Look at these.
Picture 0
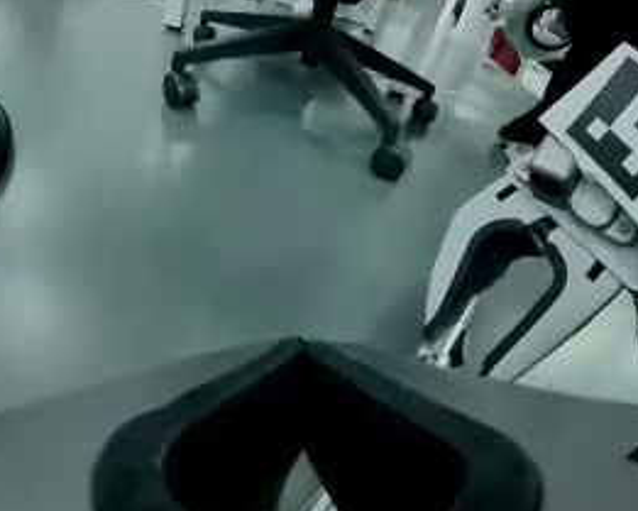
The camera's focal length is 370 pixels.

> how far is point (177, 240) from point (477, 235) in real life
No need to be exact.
approx 30 cm
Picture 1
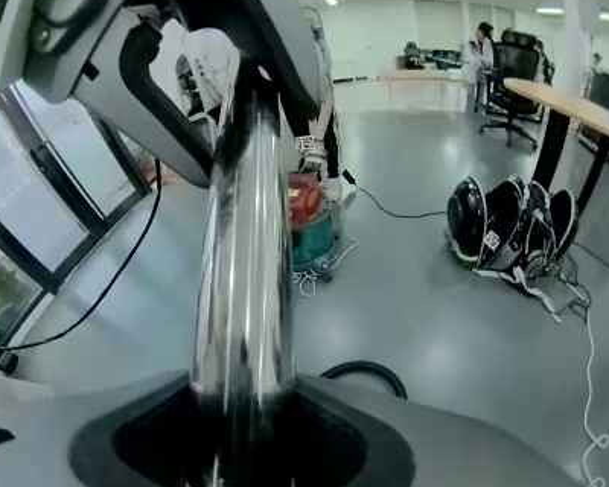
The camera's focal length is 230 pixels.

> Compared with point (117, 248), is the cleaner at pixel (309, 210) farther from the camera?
No.
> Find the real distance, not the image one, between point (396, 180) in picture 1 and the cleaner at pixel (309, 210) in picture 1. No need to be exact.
Roughly 116 cm in a straight line.
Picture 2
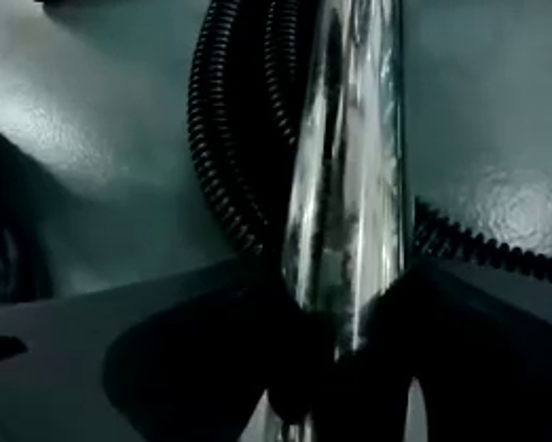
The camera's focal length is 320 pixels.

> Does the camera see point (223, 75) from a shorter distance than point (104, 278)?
Yes.
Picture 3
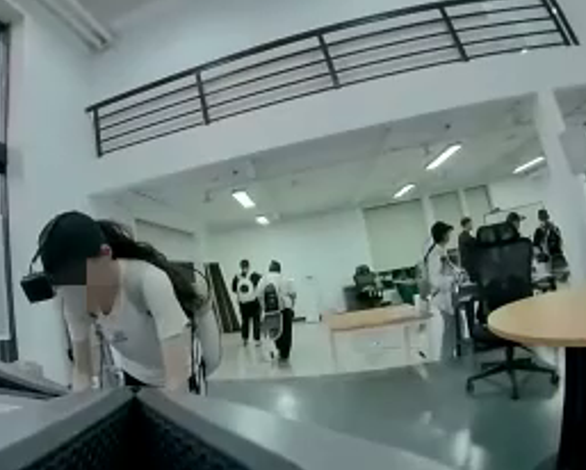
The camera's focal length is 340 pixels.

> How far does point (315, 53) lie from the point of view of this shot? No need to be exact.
Point (315, 53) sits about 411 cm away.
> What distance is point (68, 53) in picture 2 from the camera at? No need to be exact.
Point (68, 53) in picture 2 sits about 30 cm away.
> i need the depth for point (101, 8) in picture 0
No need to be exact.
It's roughly 91 cm from the lens.
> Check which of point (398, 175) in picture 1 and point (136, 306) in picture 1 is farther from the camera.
The more distant is point (398, 175) in picture 1.
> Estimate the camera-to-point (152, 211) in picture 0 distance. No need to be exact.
The depth is 41 cm.
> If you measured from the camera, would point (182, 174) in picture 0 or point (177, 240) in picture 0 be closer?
Point (177, 240) in picture 0 is closest.
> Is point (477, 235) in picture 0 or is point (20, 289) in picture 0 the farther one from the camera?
Point (20, 289) in picture 0 is further away.
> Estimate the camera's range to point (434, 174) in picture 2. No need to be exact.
Estimated at 18 cm.
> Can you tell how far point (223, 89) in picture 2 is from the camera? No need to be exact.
Estimated at 19 cm.
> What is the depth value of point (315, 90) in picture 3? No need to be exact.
About 410 cm.
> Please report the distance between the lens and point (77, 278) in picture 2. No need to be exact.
I'd estimate 25 cm.
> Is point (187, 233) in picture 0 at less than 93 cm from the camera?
Yes.
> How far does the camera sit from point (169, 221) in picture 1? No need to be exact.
It's roughly 199 cm from the lens.
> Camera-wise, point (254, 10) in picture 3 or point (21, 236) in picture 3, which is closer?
Point (21, 236) in picture 3 sits closer.
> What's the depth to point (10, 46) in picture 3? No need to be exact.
Somewhere near 292 cm.
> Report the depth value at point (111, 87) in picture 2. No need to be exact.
Looks like 27 cm.
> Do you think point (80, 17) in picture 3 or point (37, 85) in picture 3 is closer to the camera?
Point (37, 85) in picture 3.
